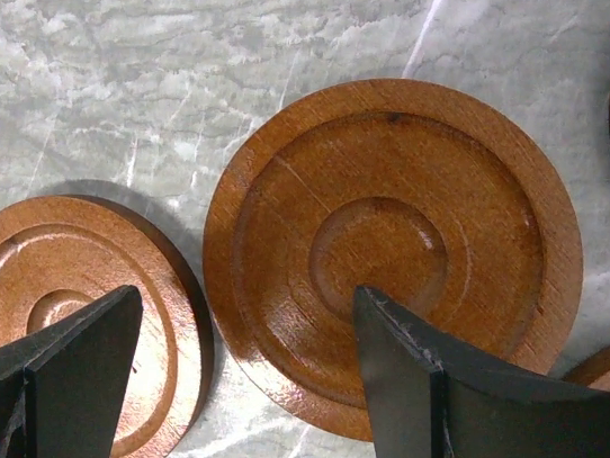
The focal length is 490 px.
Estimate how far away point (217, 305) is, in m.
0.159
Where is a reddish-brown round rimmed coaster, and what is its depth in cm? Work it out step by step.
Position in the image: (389, 189)
Edge pixels: (214, 316), (560, 181)
Apparent size = sqrt((560 - 214)^2 + (316 - 181)^2) = 371 px
Physical size: about 10.7 cm
Depth = focal length * physical size / apparent size = 490 * 10.7 / 371 = 14.1 cm
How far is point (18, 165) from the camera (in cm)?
18.8
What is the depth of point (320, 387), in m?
0.157
